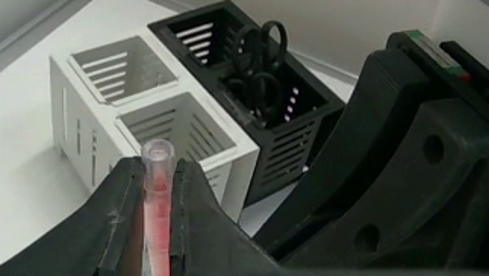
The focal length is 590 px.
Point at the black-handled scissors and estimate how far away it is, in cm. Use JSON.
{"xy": [259, 56], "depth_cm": 56.5}
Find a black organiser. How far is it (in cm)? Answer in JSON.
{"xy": [199, 37], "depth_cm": 64.4}
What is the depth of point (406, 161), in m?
0.16
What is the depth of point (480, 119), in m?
0.15
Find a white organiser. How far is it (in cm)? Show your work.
Pixel: (152, 94)
Edges: (89, 188), (200, 85)
Apparent size = √((200 − 89)² + (188 − 85)²) = 151 px
Physical size ≈ 14.4 cm
Distance from the camera = focal length × physical size ÷ apparent size = 590 × 14.4 ÷ 151 = 56.3 cm
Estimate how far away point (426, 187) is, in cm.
15.3
